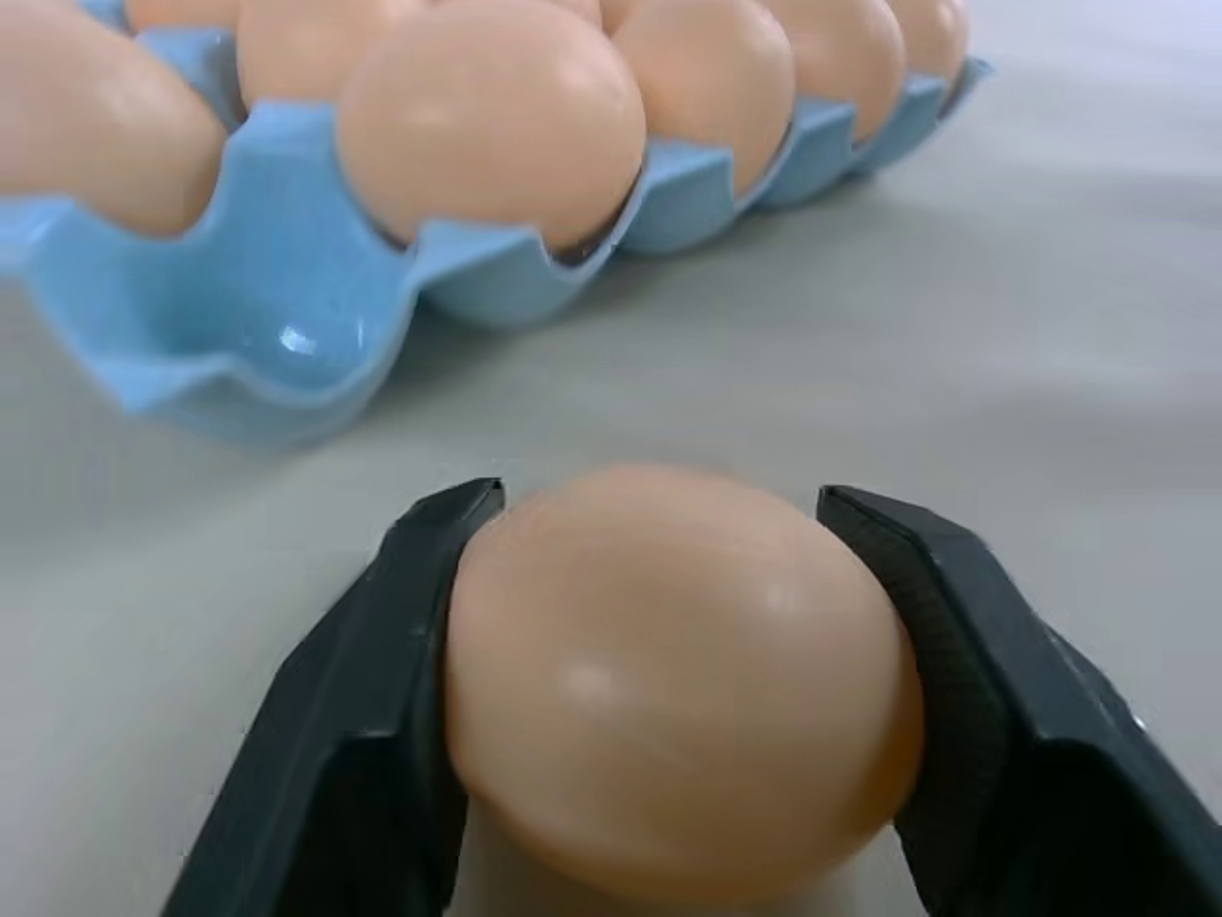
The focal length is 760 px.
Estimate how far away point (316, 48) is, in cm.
14.1
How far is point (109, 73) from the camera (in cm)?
12.3
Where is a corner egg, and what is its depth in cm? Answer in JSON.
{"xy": [846, 42], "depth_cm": 16.6}
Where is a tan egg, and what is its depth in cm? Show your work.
Position in the image: (493, 113)
Edge pixels: (338, 125), (644, 125)
Size in pixels = 644 - 338 = 306 px
True size ≈ 5.0 cm
Depth = focal length × true size / size in pixels = 760 × 5.0 / 306 = 12.4 cm
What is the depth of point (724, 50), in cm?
14.3
